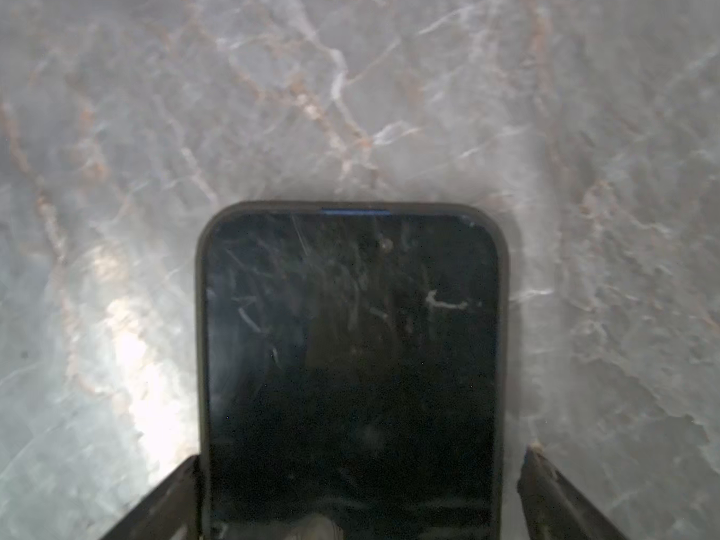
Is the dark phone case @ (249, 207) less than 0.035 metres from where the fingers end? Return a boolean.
False
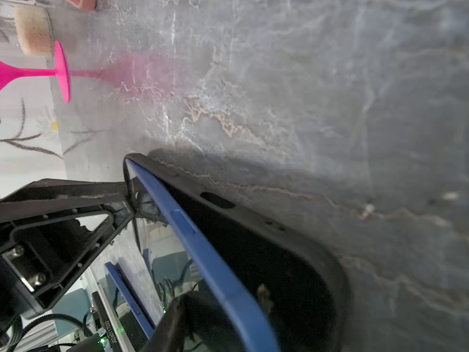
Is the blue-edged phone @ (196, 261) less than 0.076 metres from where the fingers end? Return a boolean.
True
